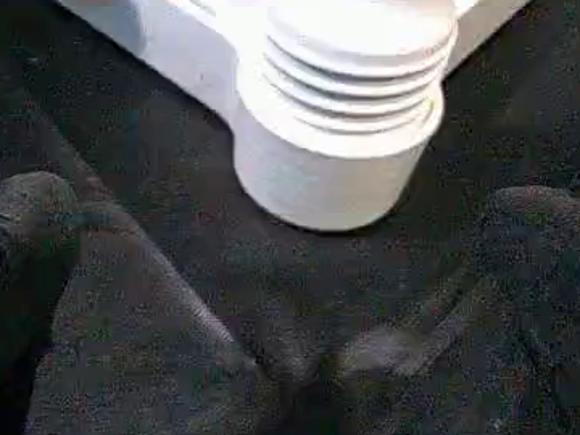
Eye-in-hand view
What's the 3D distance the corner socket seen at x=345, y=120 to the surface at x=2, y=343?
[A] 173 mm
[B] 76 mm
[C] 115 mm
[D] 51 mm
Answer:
C
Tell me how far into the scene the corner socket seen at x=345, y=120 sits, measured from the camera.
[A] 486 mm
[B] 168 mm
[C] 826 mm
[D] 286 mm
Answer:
B
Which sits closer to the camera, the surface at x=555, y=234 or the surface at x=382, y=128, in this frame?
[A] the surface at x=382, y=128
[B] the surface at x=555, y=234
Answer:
B
